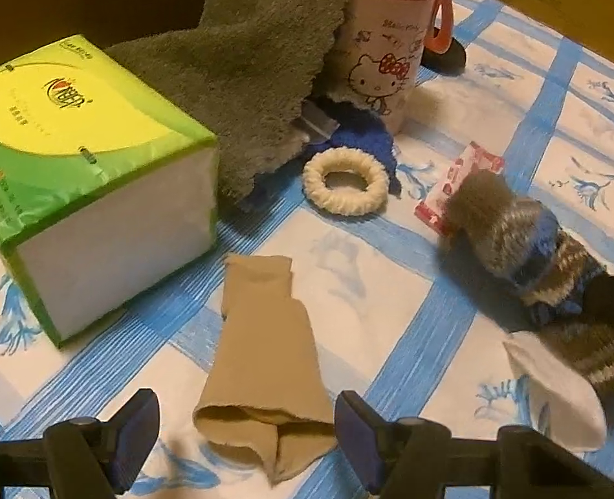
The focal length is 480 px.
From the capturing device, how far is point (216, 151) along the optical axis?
199 millimetres

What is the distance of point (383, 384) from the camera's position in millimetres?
217

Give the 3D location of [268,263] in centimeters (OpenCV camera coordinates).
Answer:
(-1.9, 0.7, 23.1)

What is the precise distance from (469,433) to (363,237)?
0.397 ft

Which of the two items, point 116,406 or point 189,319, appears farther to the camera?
point 189,319

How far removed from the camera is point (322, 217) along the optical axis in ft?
0.905

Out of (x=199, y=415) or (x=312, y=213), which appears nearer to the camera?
(x=199, y=415)

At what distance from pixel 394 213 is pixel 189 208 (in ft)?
0.424

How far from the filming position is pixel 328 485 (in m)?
0.183

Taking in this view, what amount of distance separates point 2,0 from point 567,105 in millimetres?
494

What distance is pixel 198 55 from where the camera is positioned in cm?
24.5

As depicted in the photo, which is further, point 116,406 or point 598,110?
point 598,110

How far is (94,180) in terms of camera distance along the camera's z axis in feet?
0.537

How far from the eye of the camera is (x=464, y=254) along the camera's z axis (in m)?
0.274

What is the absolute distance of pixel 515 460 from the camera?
0.080 metres

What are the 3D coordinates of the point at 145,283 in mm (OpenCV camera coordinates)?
(-76, 16, 219)

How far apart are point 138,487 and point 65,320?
7.9cm

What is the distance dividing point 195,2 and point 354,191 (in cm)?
18.8

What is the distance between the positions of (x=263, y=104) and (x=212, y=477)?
0.612ft

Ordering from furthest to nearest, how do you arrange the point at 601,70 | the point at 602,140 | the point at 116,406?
the point at 601,70 → the point at 602,140 → the point at 116,406

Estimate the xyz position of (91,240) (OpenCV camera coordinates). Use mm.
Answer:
(-83, -4, 175)

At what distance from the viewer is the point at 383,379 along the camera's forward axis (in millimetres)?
218

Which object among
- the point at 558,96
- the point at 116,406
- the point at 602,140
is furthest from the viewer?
the point at 558,96
